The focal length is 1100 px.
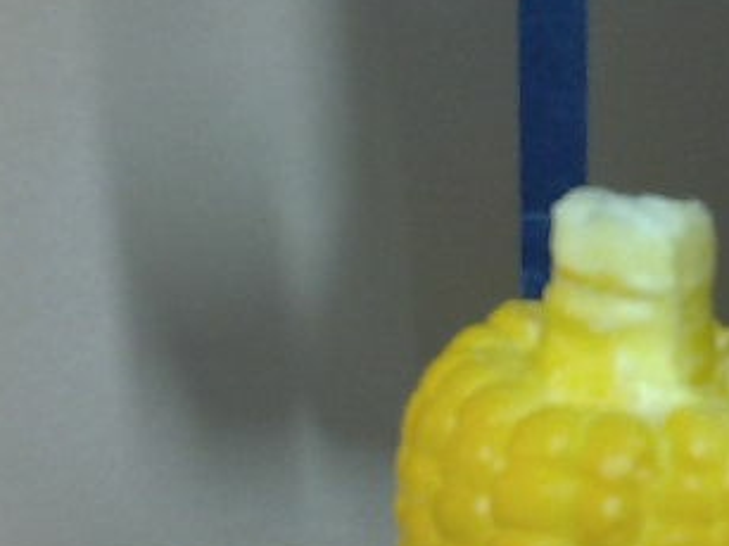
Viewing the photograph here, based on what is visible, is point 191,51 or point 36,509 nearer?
point 191,51

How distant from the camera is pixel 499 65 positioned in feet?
0.512

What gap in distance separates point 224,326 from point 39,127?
0.129 ft

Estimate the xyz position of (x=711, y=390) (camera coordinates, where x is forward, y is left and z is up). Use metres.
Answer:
(0.106, -0.034, -0.012)

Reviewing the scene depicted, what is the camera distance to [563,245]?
0.109 meters

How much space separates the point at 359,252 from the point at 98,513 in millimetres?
58

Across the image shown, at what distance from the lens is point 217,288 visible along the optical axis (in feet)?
0.556

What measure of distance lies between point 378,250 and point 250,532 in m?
0.050

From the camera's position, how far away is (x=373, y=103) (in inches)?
6.28

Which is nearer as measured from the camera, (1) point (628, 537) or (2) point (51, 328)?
(1) point (628, 537)

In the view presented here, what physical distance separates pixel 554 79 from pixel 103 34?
0.065m

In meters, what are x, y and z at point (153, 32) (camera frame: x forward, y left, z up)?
(0.160, 0.030, 0.034)

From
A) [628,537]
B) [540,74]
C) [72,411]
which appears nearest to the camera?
[628,537]

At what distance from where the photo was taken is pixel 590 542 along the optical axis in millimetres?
101

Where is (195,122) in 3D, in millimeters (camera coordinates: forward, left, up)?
(163, 24, 22)

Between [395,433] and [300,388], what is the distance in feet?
0.053

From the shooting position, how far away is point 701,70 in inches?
6.02

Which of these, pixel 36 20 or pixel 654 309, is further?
pixel 36 20

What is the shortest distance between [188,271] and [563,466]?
0.082 m

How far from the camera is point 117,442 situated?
0.178m

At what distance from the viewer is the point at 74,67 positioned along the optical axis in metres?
0.163

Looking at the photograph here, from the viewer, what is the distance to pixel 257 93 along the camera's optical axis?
0.161m

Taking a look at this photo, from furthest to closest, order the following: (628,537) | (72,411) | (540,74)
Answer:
(72,411) > (540,74) > (628,537)
